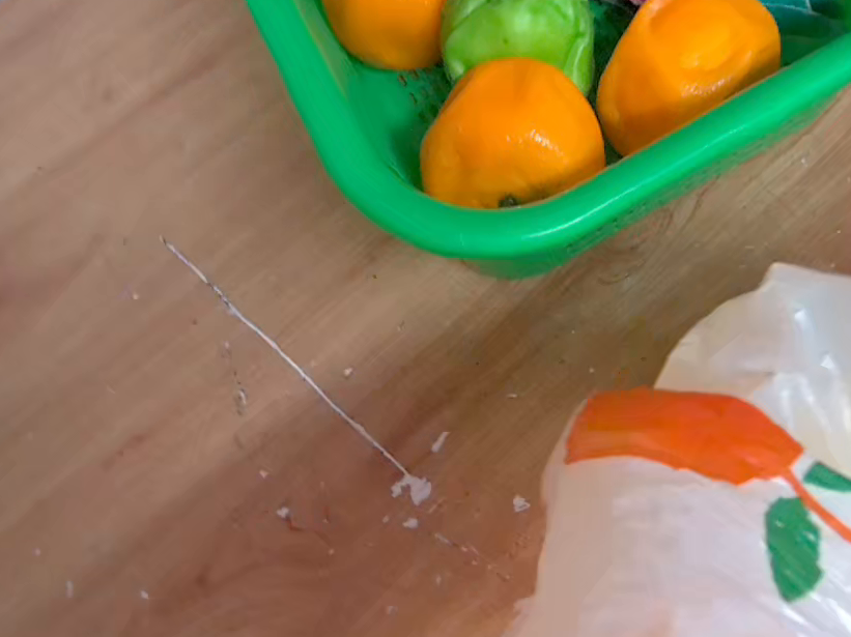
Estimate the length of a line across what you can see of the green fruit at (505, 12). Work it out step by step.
Actual size ≈ 6.1 cm
Edge pixels: (445, 7), (593, 20)
Size in pixels = sqrt((593 - 445)^2 + (20 - 7)^2) = 149 px
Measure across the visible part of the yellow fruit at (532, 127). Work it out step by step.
Actual size ≈ 6.8 cm
Edge pixels: (420, 149), (595, 115)
Size in pixels = sqrt((595 - 420)^2 + (149 - 115)^2) = 178 px
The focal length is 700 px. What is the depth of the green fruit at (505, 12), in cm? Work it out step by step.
Depth = focal length * actual size / size in pixels = 700 * 6.1 / 149 = 28.7 cm
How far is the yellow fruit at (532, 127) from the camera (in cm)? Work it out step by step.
Depth = focal length * actual size / size in pixels = 700 * 6.8 / 178 = 26.7 cm
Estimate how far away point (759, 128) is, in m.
0.227
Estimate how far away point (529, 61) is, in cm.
26.8
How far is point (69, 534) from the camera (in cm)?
30.0
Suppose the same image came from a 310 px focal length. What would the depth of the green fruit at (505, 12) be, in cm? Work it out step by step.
Depth = focal length * actual size / size in pixels = 310 * 6.1 / 149 = 12.7 cm
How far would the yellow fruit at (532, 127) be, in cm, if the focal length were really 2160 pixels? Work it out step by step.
Depth = focal length * actual size / size in pixels = 2160 * 6.8 / 178 = 82.5 cm
